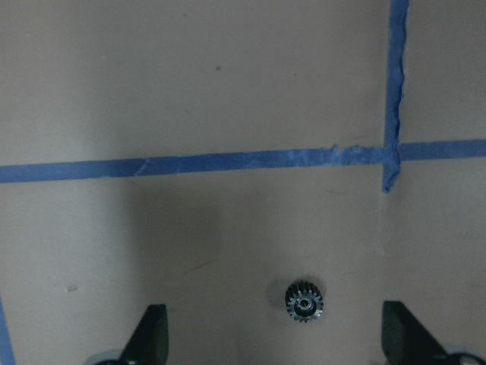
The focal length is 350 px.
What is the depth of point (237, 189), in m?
0.201
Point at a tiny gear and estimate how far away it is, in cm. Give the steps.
Position in the image: (304, 302)
Edges: (298, 281), (309, 320)
Size in pixels = sqrt((309 - 298)^2 + (320 - 281)^2) = 41 px
Physical size ≈ 2.3 cm
Depth = focal length * physical size / size in pixels = 350 * 2.3 / 41 = 19.6 cm
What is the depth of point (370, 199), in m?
0.202
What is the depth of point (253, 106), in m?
0.191
